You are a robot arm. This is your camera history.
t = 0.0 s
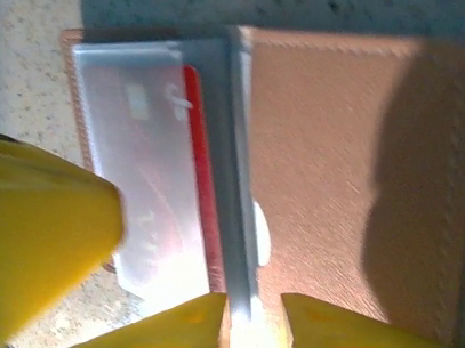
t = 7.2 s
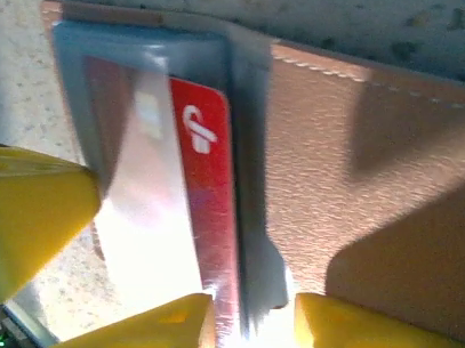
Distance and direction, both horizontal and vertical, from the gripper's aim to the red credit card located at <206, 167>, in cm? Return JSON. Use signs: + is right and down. {"right_cm": -1.0, "down_cm": -2.6}
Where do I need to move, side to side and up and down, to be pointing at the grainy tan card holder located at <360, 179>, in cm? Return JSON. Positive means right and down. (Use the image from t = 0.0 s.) {"right_cm": 2.7, "down_cm": -1.6}
